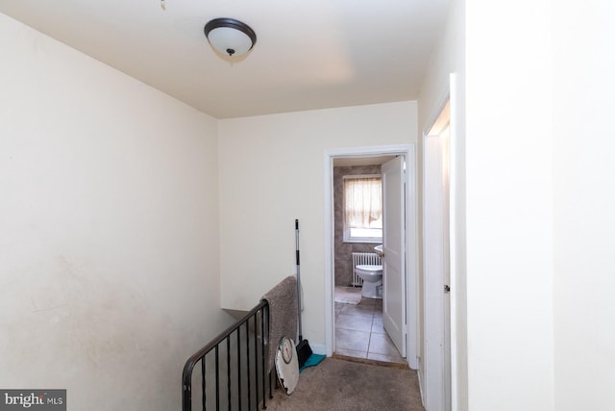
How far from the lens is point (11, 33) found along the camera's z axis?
4.46 feet

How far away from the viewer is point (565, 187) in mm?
867

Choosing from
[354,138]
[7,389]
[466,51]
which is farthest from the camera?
[354,138]

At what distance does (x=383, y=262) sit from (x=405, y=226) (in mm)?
877

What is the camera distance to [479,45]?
992 mm

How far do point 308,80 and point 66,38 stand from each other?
4.84 feet

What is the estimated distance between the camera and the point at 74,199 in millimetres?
1651

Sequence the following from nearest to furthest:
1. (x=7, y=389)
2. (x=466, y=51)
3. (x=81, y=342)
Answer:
1. (x=466, y=51)
2. (x=7, y=389)
3. (x=81, y=342)

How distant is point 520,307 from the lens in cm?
97

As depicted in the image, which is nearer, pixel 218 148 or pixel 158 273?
pixel 158 273

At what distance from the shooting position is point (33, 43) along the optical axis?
1.45 metres

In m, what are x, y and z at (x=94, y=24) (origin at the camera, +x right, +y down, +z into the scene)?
(-1.11, -0.94, 1.42)

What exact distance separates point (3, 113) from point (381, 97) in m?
2.49

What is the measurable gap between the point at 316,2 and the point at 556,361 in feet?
5.61

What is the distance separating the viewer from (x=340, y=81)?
211cm

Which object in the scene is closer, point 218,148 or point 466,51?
point 466,51

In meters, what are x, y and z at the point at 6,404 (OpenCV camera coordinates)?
(-1.46, 0.97, 1.32)

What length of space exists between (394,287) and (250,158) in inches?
82.5

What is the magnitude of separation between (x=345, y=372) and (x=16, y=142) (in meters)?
2.82

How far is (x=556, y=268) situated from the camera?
92 centimetres

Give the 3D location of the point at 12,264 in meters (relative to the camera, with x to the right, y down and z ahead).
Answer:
(-1.47, 0.29, 1.36)

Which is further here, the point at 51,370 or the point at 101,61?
the point at 101,61

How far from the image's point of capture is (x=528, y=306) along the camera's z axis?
0.97 metres
